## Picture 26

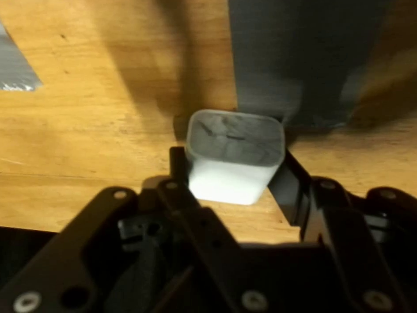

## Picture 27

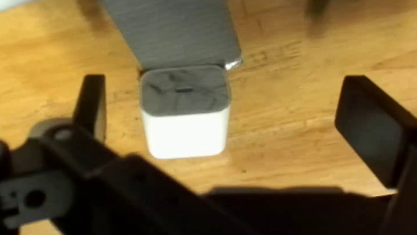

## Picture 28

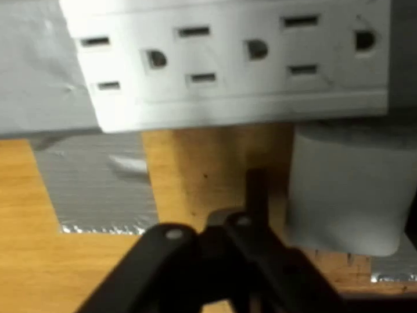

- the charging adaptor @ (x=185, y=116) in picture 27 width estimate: 4 cm.
